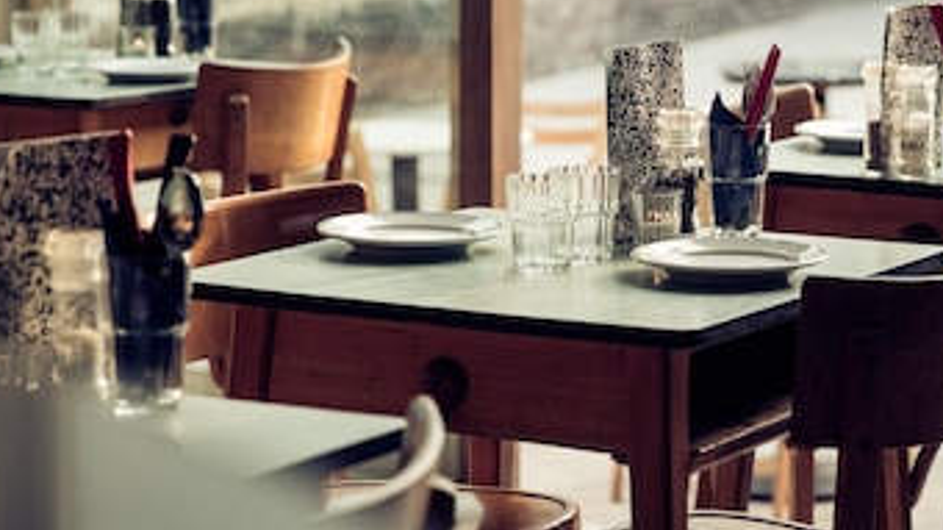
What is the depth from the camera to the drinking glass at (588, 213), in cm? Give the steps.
Opposite edges: (583, 164), (583, 263)
Physical size across the line of sight ≈ 11.9 cm
Size in pixels = 263 - 164 = 99 px
Focal length ≈ 2610 px
Distance from the camera = focal length * physical size / size in pixels = 2610 * 11.9 / 99 = 313.7 cm
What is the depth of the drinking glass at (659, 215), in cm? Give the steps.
Opposite edges: (650, 184), (650, 243)
Physical size across the line of sight ≈ 7.4 cm
Size in pixels = 243 - 184 = 59 px
Distance from the camera = focal length * physical size / size in pixels = 2610 * 7.4 / 59 = 327.4 cm
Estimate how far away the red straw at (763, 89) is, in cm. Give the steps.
Opposite edges: (776, 44), (752, 134)
Physical size across the line of sight ≈ 12.0 cm
Size in pixels = sqrt((776 - 752)^2 + (134 - 44)^2) = 93 px
Distance from the camera = focal length * physical size / size in pixels = 2610 * 12.0 / 93 = 336.8 cm
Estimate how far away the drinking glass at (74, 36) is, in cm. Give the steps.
Opposite edges: (74, 9), (74, 73)
Physical size across the line of sight ≈ 12.9 cm
Size in pixels = 73 - 9 = 64 px
Distance from the camera = focal length * physical size / size in pixels = 2610 * 12.9 / 64 = 526.1 cm
